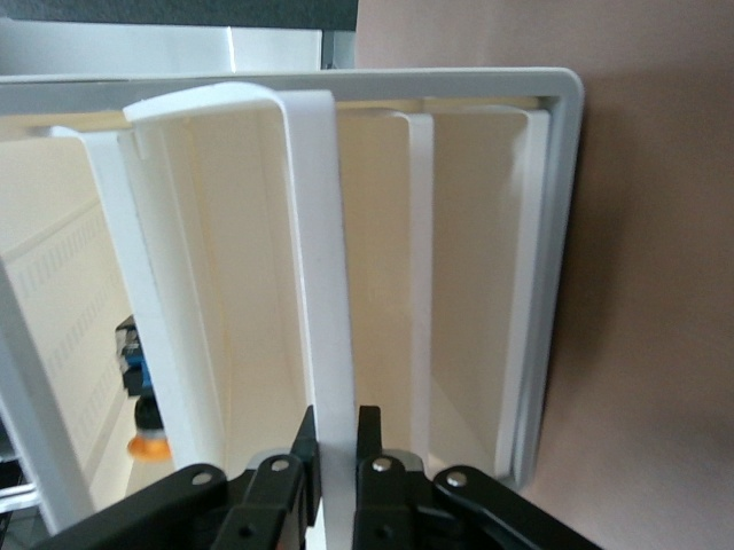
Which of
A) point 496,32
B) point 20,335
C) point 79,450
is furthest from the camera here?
point 496,32

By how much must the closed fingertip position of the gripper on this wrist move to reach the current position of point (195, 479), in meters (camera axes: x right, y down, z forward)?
(-0.033, -0.013, -0.056)

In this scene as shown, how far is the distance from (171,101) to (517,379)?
0.249 m

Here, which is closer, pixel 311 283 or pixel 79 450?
pixel 311 283

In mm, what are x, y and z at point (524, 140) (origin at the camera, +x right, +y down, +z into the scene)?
(83, -75, 237)

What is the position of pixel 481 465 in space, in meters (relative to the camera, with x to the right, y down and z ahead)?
(0.082, 0.138, 0.328)

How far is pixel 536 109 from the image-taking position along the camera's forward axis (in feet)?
0.748

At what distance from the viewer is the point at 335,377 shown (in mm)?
129

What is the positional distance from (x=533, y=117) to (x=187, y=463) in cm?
25.2

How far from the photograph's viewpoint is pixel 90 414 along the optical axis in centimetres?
26.8

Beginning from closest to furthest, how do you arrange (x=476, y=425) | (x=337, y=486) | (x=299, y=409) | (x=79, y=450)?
(x=337, y=486) → (x=79, y=450) → (x=476, y=425) → (x=299, y=409)

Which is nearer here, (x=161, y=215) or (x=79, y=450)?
(x=161, y=215)

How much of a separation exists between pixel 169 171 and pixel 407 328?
15.5 cm

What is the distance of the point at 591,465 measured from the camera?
0.259 metres

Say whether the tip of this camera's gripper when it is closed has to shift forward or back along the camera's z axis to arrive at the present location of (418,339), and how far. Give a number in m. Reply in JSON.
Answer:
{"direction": "forward", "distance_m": 0.087}

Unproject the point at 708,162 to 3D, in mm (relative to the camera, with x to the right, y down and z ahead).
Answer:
(135, -47, 176)

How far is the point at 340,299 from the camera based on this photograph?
12.2 centimetres

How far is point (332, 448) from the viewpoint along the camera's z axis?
134mm

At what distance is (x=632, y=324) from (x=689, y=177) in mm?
75

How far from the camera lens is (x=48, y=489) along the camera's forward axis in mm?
223

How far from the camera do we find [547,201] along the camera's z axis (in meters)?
0.244

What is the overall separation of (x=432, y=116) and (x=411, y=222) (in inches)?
2.06

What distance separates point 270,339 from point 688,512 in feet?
1.172

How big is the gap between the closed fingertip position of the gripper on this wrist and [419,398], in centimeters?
11.0

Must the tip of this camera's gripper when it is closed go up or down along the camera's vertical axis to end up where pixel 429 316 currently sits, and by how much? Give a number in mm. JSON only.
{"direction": "up", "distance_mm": 42}

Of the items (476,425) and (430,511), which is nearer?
(430,511)

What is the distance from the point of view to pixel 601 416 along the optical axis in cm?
24.7
